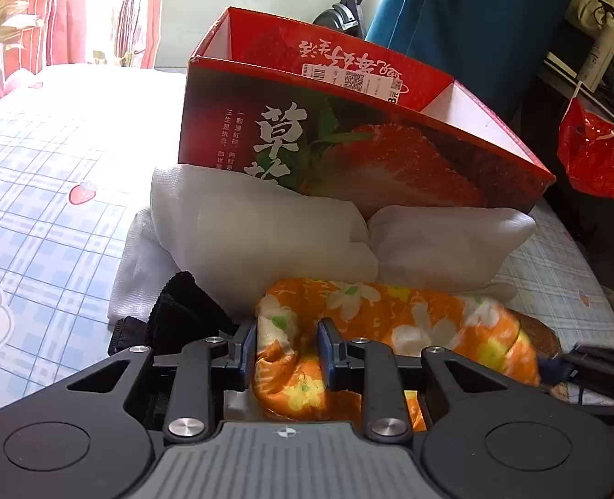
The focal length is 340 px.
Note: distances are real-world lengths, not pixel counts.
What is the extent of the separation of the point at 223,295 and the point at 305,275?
4.6 cm

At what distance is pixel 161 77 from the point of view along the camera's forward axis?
0.436 meters

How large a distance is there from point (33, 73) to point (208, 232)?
0.499 m

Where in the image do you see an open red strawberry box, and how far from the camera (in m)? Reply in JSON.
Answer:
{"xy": [340, 150], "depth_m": 0.213}

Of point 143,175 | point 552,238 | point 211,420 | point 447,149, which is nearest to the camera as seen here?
point 211,420

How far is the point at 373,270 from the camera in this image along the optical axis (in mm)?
209

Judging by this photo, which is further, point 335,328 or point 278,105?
point 278,105

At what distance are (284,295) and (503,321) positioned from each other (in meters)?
0.138

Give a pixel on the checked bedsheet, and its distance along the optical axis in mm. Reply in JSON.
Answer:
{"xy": [18, 210], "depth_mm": 202}

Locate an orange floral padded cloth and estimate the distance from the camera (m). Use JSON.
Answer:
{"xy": [409, 316], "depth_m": 0.177}

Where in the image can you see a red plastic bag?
[593, 155]

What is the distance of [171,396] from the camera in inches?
2.72

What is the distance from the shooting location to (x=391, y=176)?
23.3cm

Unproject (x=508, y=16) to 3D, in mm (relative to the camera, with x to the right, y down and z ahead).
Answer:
(324, -361, 376)

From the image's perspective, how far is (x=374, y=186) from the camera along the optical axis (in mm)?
238

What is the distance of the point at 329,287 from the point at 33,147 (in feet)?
1.038

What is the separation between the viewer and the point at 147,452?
1.95 inches

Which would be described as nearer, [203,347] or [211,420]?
[211,420]

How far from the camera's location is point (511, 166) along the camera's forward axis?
231 mm

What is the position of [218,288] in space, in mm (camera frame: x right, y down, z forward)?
(-47, 21, 178)

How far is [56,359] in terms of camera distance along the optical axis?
0.152 metres
